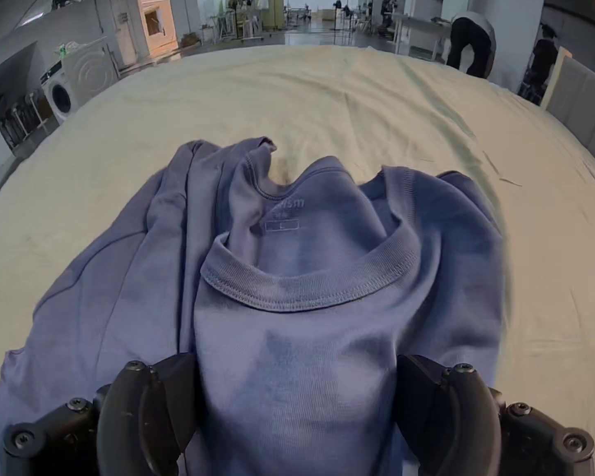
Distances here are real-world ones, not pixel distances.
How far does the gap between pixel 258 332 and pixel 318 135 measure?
19.7 cm

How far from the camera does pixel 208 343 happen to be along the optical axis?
98mm

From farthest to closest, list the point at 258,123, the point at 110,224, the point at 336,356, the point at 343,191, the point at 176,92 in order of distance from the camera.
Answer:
1. the point at 176,92
2. the point at 258,123
3. the point at 110,224
4. the point at 343,191
5. the point at 336,356

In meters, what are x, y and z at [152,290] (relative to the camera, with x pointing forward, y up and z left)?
(0.118, -0.030, 0.085)

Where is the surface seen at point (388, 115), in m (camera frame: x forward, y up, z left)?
(0.262, 0.159, -0.116)

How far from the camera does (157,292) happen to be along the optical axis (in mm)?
118

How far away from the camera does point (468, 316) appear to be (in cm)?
10.1

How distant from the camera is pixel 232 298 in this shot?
112 mm

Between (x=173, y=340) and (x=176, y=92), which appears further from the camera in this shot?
(x=176, y=92)

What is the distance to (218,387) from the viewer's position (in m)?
0.086

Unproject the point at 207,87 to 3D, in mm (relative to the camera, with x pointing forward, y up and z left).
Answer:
(350, 274, 162)

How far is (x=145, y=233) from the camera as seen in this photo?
139mm

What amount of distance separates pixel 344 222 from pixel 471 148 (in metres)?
0.239

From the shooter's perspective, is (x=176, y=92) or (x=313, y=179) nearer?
(x=313, y=179)

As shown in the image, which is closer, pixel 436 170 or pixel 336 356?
pixel 336 356

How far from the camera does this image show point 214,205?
0.472 ft

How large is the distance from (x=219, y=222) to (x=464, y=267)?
151mm

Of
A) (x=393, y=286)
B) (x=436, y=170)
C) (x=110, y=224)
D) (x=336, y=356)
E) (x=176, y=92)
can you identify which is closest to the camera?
(x=336, y=356)

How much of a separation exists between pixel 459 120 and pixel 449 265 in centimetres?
30.6

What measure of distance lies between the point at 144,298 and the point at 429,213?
0.600 feet

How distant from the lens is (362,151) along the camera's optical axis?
0.687 ft

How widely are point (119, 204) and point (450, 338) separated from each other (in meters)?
0.273

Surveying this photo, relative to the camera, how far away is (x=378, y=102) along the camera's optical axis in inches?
11.38
